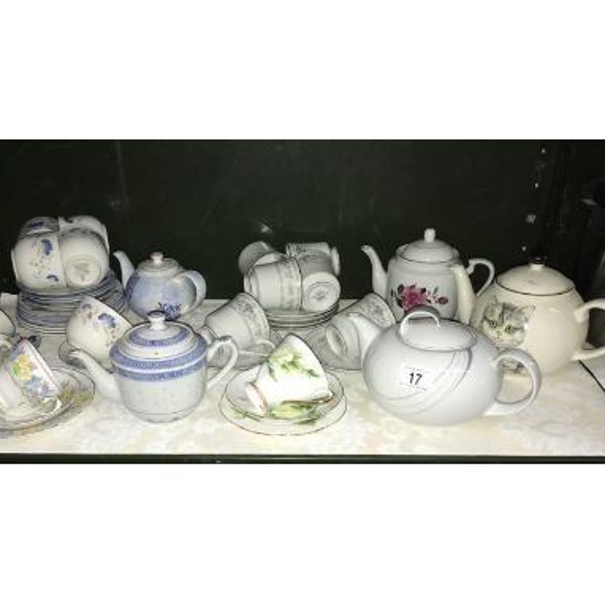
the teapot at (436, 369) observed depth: 3.8 feet
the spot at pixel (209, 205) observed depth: 4.9 feet
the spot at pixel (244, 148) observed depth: 4.8 feet
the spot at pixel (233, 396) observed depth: 4.2 feet
